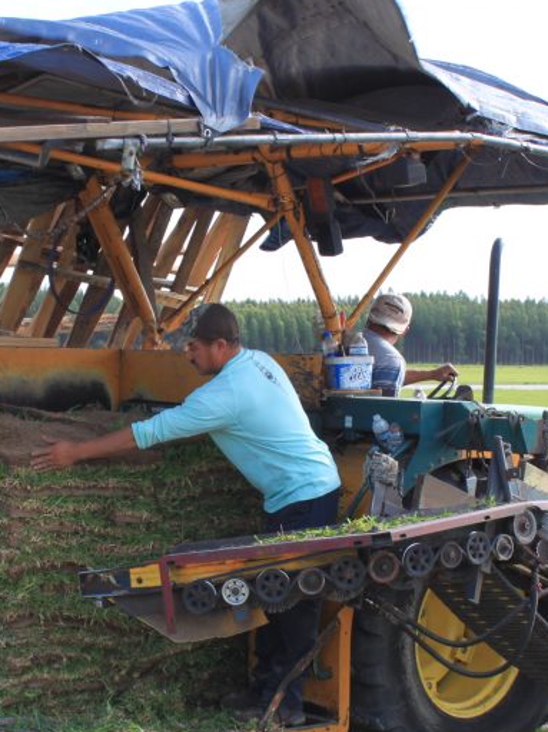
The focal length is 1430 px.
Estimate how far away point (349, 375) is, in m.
6.758
